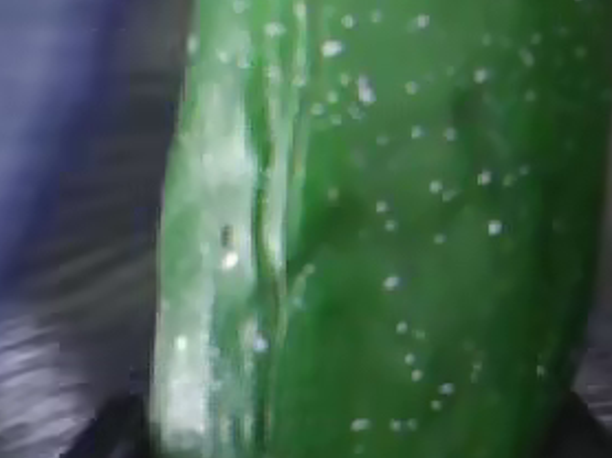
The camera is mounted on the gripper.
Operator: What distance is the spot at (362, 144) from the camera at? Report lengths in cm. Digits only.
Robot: 9.2
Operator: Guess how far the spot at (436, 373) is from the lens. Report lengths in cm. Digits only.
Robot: 9.4
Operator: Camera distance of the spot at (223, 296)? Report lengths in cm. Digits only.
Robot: 9.5
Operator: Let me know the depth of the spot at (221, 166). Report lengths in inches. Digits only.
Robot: 3.7
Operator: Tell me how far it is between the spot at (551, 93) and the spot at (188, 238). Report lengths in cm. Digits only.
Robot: 3.5
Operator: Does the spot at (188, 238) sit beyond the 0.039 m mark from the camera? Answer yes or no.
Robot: Yes.
